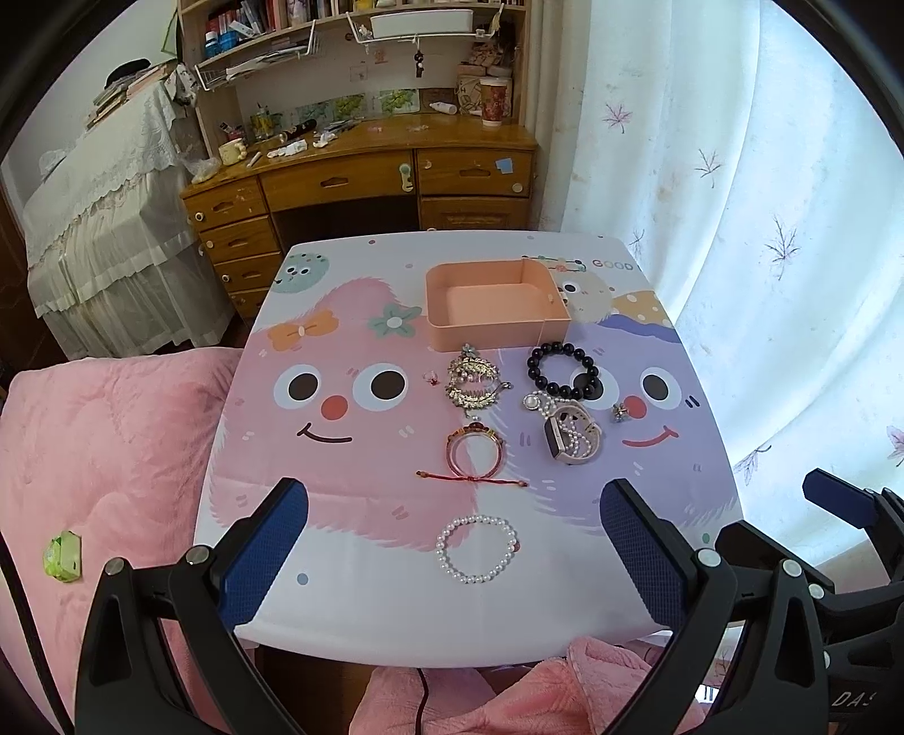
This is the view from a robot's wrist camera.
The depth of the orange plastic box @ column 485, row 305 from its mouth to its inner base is 45 mm.
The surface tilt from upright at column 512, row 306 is 89 deg.
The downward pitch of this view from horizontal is 53 deg.
